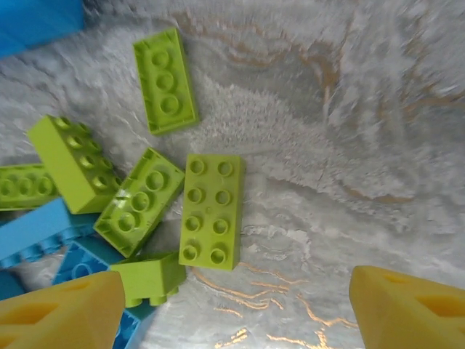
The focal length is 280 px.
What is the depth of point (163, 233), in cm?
18.5
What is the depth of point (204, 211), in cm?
16.0
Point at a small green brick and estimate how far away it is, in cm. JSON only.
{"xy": [150, 280], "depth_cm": 15.1}
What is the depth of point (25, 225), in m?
0.17
